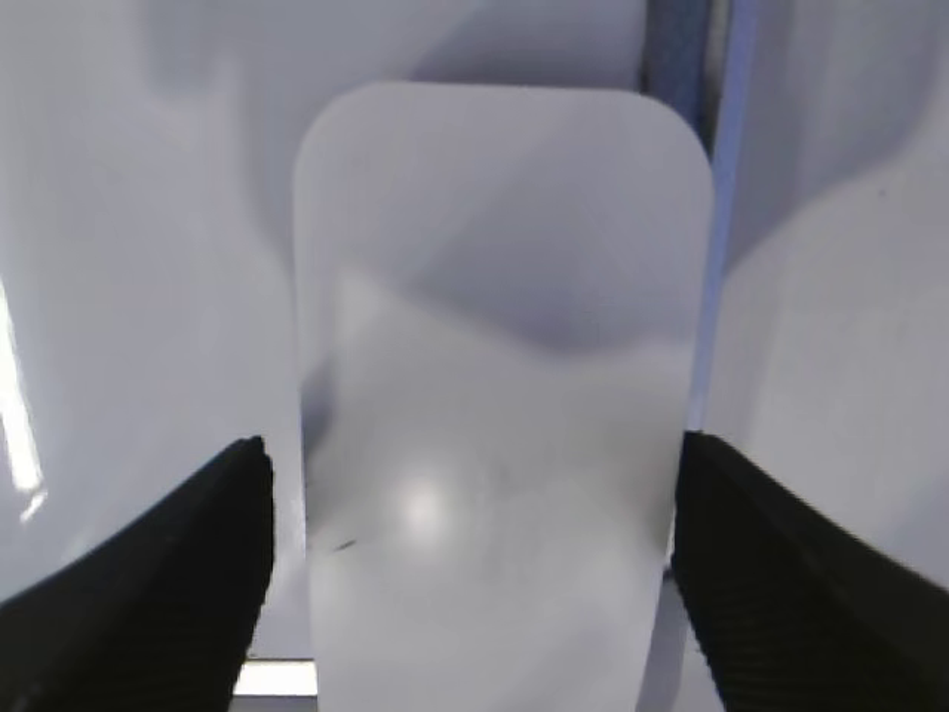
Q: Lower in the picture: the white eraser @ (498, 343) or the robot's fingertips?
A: the robot's fingertips
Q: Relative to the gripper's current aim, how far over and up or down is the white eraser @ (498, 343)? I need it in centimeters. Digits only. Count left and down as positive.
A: -0.4, -2.5
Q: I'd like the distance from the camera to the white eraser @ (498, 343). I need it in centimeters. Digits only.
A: 11.1
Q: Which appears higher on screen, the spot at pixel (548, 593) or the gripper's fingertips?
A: the gripper's fingertips
